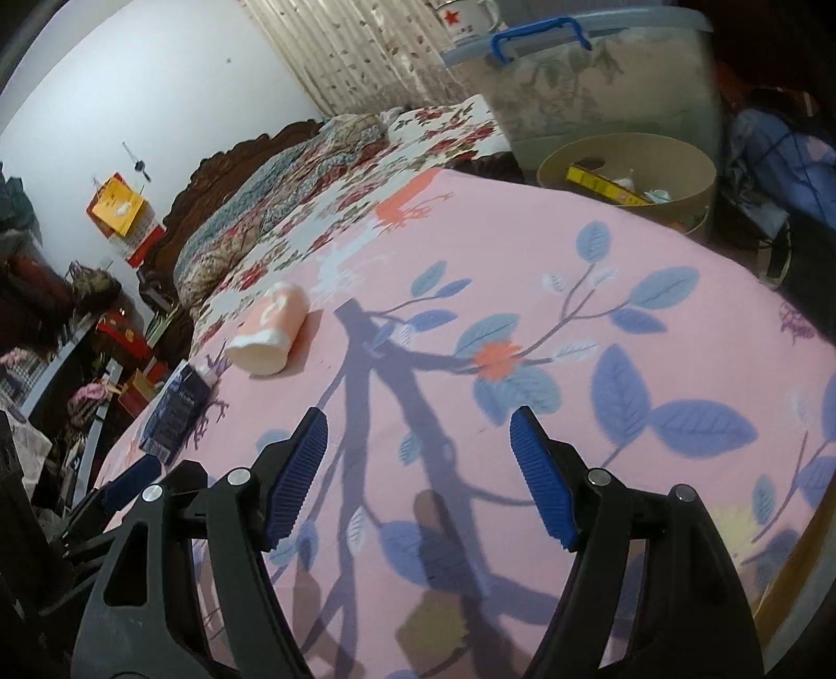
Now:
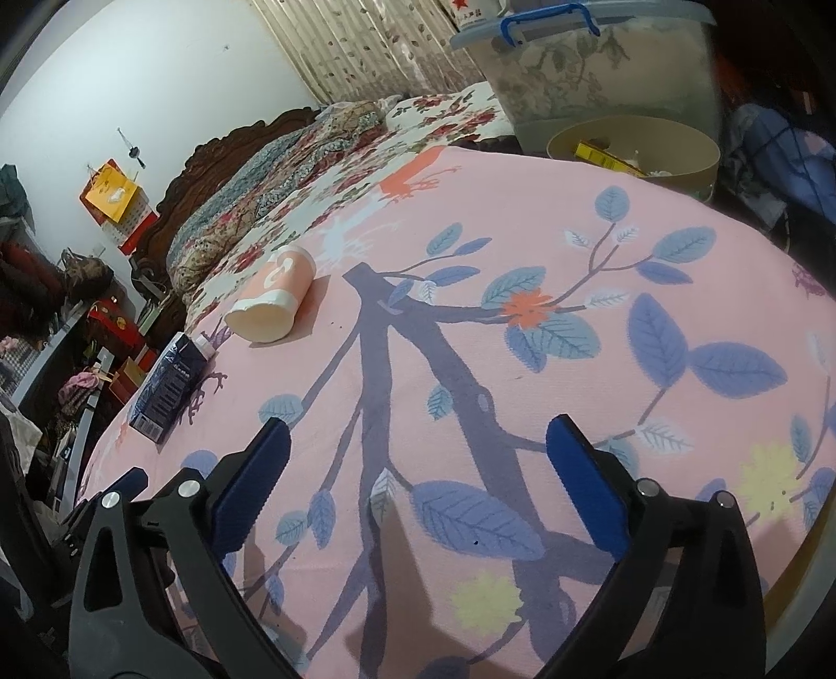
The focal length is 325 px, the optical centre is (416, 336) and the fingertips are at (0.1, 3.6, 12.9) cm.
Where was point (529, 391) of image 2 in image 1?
[489, 445]
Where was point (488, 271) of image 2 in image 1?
[464, 317]
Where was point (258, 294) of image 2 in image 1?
[254, 330]
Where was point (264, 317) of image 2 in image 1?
[259, 353]
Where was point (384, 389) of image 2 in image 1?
[363, 433]
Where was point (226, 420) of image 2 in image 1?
[227, 449]
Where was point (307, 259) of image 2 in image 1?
[300, 296]
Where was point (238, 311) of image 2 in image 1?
[235, 347]
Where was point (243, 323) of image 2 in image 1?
[241, 357]
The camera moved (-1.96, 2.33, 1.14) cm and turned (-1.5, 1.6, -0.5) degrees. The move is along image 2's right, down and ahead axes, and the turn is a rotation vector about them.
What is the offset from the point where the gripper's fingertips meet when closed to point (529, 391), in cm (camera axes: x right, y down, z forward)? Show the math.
In image 1: (489, 445)
Lens distortion: small
With the camera's turn undone = (489, 445) rotated by (1.5, -1.6, 0.5) degrees = (478, 436)
Parallax in x = 478 − 529 = -51 px
Pixels from centre = 478 − 416 = 62 px
Depth = (focal length × move right − pixels from centre × move ahead) / parallax = (325 × (-1.96) − 62 × 1.14) / (-51) = (-637 − 70.68) / (-51) = -707.68 / (-51) = 13.9 cm
Right of the camera ≈ 5.1 cm
Down from the camera ≈ 2.5 cm
From the fingertips = (right, down, depth) − fingertips = (5.1, 2.5, 13.9) − (0.1, 3.6, 12.9) = (5.0, -1.1, 1.0) cm
Between the fingers? maybe
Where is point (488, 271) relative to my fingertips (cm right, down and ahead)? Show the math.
In image 1: (464, 317)
Lens distortion: small
With the camera's turn undone = (464, 317) rotated by (1.5, -1.6, 0.5) degrees = (455, 309)
Parallax in y = 309 − 271 = 38 px
Pixels from centre = 309 − 336 = -27 px
Depth = (focal length × move down − pixels from centre × move ahead) / parallax = (325 × 2.33 − (-27) × 1.14) / 38 = (757.25 − (-30.78)) / 38 = 788.03 / 38 = 20.7 cm
Right of the camera ≈ 4.7 cm
Down from the camera ≈ -4.3 cm
From the fingertips = (right, down, depth) − fingertips = (4.7, -4.3, 20.7) − (0.1, 3.6, 12.9) = (4.6, -7.9, 7.8) cm
Between the fingers? no
